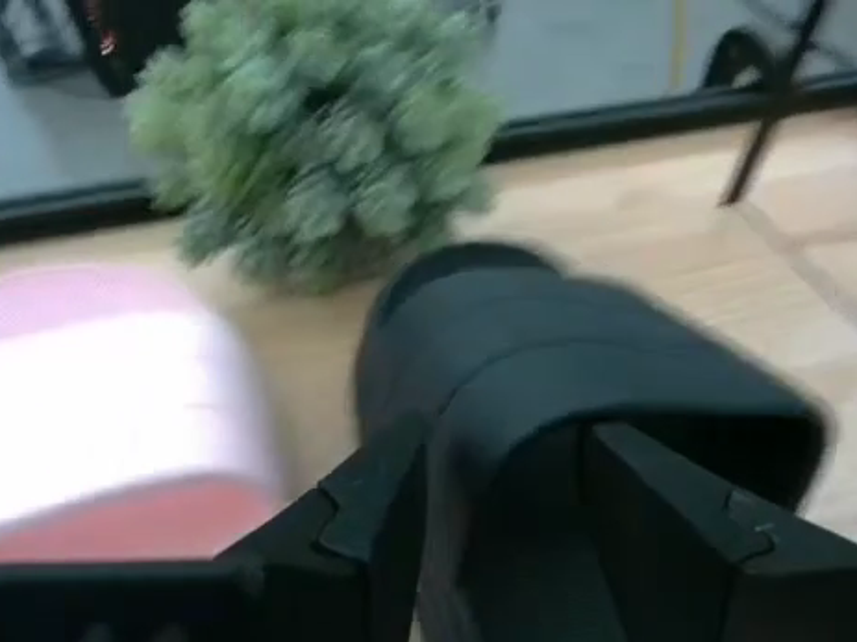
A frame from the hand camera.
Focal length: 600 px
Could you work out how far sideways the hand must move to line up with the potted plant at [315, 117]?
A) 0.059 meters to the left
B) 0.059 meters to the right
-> A)
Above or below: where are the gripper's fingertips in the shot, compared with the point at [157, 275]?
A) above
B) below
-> B)
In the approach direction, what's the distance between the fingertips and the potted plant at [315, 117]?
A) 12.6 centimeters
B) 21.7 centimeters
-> A)
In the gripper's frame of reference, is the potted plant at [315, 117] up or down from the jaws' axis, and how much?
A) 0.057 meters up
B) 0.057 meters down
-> A)
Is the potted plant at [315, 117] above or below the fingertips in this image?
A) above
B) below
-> A)
